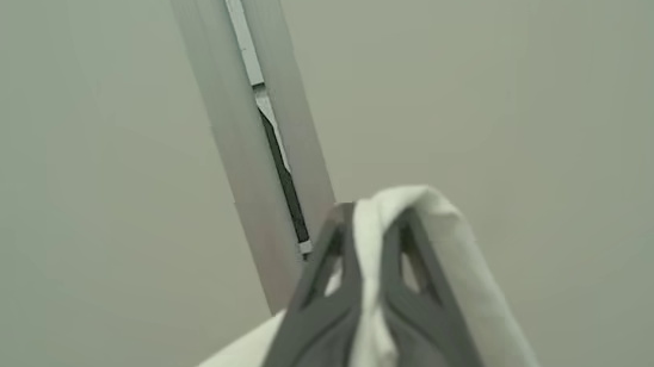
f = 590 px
pixel (300, 181) camera depth	0.48 m
pixel (17, 328) depth value	0.54 m
depth reading for pixel (250, 110)	0.48 m
pixel (113, 310) ↔ pixel (17, 328) distance	0.10 m
distance from camera to pixel (150, 179)	0.50 m
est. distance pixel (250, 110) to pixel (300, 181)	0.07 m
pixel (378, 124) depth	0.46 m
pixel (635, 313) depth estimate	0.43 m
